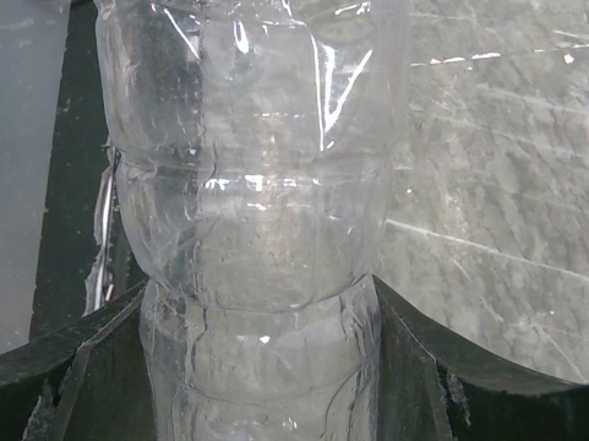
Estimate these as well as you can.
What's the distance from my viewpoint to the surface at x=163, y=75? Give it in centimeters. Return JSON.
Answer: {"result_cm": 10.4}
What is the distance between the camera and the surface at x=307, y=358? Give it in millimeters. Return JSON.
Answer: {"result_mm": 115}
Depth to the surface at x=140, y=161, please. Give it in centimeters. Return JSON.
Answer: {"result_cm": 10.9}
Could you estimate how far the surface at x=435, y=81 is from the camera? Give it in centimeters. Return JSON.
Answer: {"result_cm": 33.0}
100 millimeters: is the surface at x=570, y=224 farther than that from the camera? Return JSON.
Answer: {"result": true}
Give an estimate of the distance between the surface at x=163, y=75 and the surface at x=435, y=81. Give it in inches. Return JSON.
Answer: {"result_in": 10.4}
